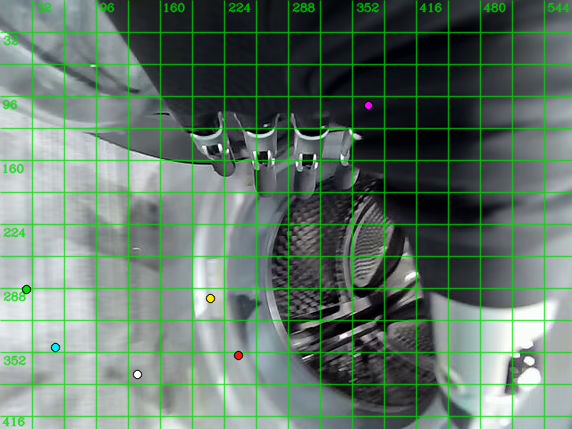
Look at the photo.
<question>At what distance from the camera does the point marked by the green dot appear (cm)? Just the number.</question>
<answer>46.5</answer>
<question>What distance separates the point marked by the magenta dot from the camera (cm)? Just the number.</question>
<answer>6.1</answer>
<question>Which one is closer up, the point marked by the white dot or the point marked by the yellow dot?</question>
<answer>point marked by the yellow dot</answer>
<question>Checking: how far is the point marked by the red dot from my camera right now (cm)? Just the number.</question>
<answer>42.8</answer>
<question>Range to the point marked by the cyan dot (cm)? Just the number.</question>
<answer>48.5</answer>
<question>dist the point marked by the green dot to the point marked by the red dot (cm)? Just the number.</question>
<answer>37.4</answer>
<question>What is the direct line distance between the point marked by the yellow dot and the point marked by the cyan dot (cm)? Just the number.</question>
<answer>29.9</answer>
